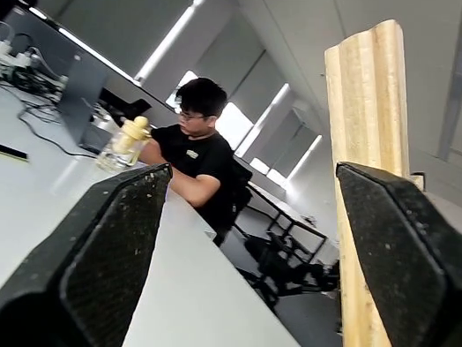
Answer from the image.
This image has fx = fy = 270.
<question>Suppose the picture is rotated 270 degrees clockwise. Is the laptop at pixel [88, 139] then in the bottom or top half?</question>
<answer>bottom</answer>
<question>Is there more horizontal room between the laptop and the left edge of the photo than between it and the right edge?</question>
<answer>no</answer>
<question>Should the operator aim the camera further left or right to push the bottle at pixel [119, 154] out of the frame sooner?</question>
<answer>right</answer>
